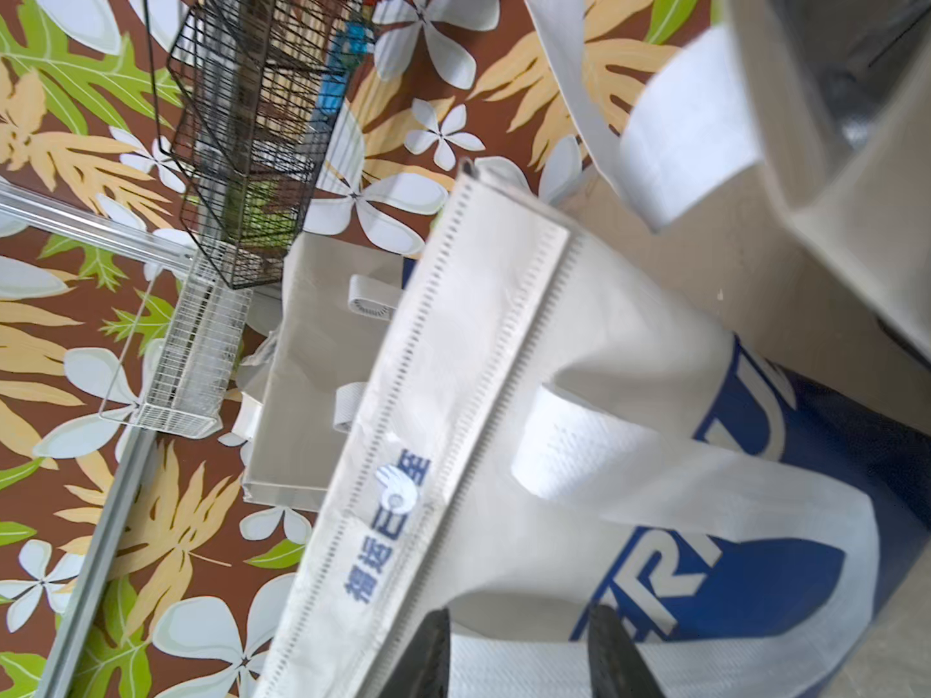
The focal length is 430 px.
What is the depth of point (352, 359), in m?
0.309
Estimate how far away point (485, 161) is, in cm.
57.5
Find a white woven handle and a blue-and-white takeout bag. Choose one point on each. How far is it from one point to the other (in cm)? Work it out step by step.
White woven handle: at (596, 463), depth ~ 11.1 cm
Blue-and-white takeout bag: at (574, 430), depth ~ 11.1 cm
Difference across the image ~ 0.9 cm
Depth difference = 11.1 - 11.1 = 0.0 cm
Distance = sqrt(difference across the image**2 + depth difference**2) = sqrt(0.9**2 + 0.0**2) = 0.9 cm
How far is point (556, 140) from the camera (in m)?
0.543
